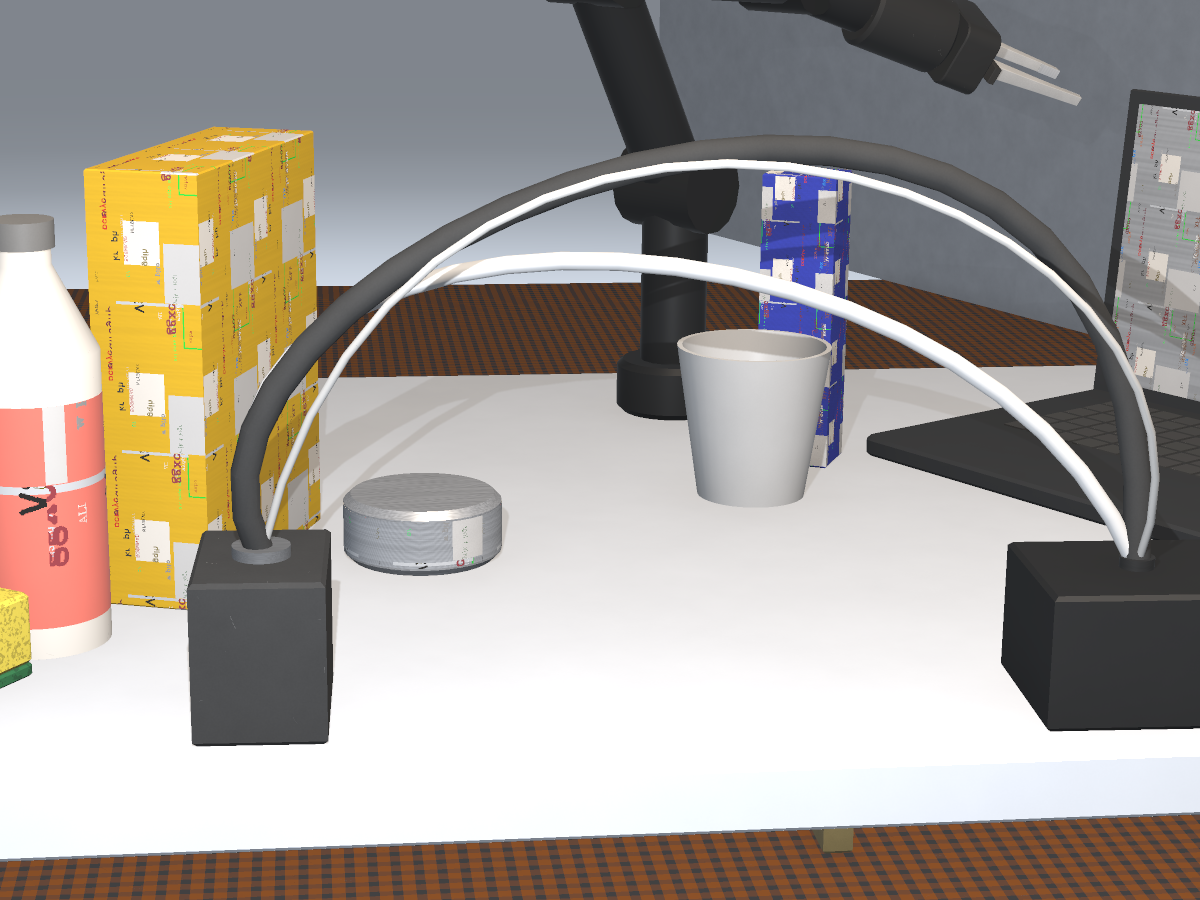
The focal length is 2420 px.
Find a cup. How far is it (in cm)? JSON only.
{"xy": [752, 412], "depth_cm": 137.9}
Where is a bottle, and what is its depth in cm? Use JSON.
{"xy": [50, 449], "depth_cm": 111.7}
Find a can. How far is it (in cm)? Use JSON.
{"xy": [422, 524], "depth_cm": 126.0}
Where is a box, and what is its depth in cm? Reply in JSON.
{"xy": [198, 339], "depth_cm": 117.4}
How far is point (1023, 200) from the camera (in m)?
5.47
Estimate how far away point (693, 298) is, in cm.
159.6
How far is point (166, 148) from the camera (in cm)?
123.7
